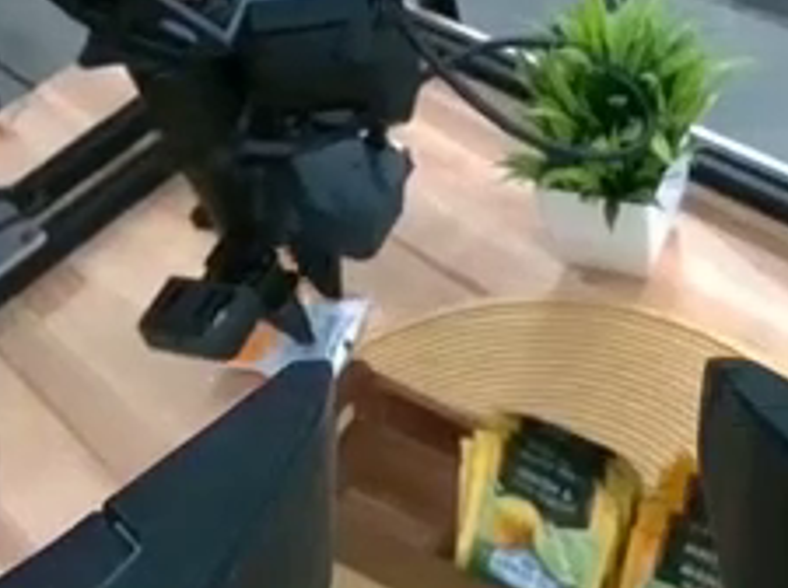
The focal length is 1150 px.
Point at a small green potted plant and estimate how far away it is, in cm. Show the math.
Pixel: (621, 64)
Opposite edges: (531, 95), (686, 150)
Span in the image = √((686 - 531)² + (150 - 95)²) = 164 px
True span ≈ 8.3 cm
Depth = focal length × true span / span in the image = 1150 × 8.3 / 164 = 58.2 cm
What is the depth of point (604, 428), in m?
0.575
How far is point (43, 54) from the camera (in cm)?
251.3
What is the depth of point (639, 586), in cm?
44.6
